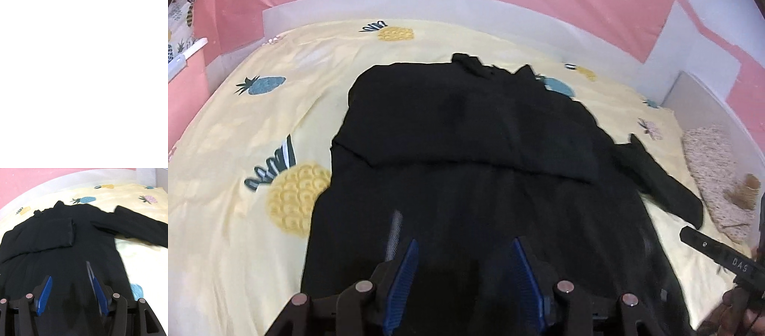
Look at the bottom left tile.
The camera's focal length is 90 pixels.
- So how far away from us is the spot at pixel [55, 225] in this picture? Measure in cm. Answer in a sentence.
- As far as I can tell, the spot at pixel [55, 225] is 29.5 centimetres from the camera.
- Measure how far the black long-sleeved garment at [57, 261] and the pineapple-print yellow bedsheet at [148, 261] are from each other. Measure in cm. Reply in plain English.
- Straight-line distance, the black long-sleeved garment at [57, 261] to the pineapple-print yellow bedsheet at [148, 261]: 26.3 centimetres.
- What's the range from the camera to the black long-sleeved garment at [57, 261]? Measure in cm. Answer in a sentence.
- In camera coordinates, the black long-sleeved garment at [57, 261] has a depth of 23.5 centimetres.
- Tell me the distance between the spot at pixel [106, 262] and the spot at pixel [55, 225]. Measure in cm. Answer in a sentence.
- The spot at pixel [106, 262] and the spot at pixel [55, 225] sit about 20.2 centimetres from each other.
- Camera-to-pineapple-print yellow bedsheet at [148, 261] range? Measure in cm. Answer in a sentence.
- Measured from the camera, the pineapple-print yellow bedsheet at [148, 261] is 23.0 centimetres away.
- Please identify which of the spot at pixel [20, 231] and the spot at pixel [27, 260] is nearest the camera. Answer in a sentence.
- Comparing the spot at pixel [20, 231] and the spot at pixel [27, 260], the smaller distance from the camera belongs to the spot at pixel [27, 260].
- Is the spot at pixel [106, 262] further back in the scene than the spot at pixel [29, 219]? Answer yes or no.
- No.
